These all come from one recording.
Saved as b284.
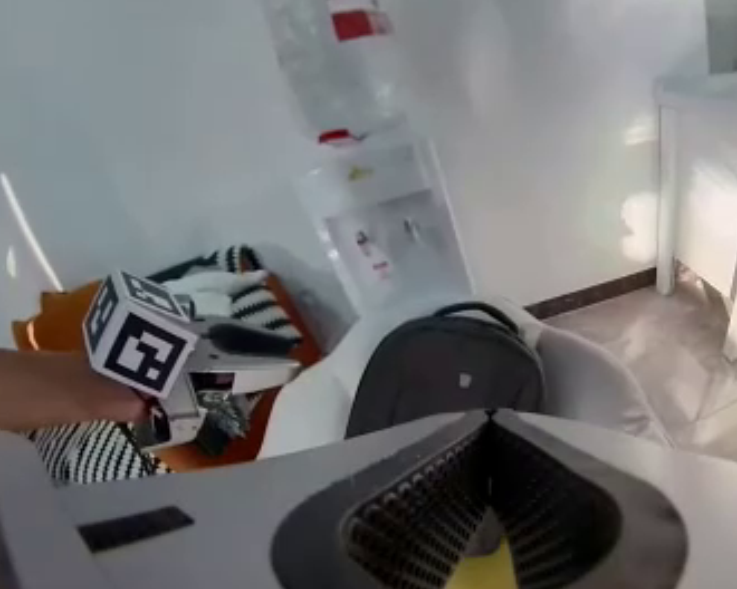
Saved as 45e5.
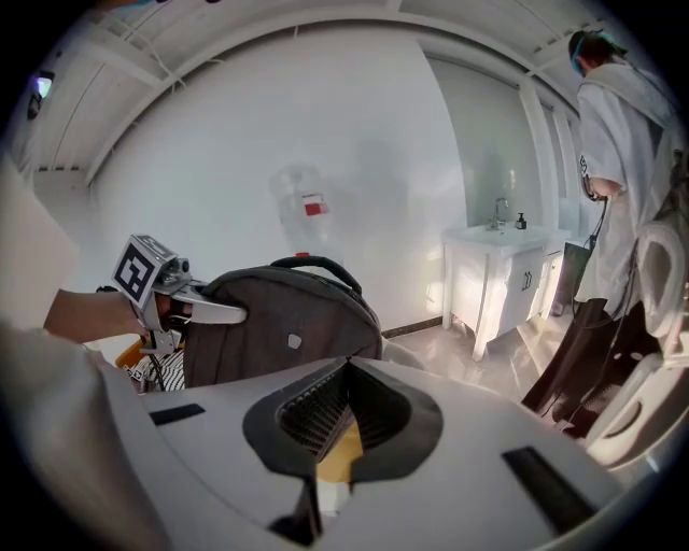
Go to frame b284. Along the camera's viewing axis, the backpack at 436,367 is 22.0 inches out.
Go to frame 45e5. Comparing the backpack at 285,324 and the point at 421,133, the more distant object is the point at 421,133.
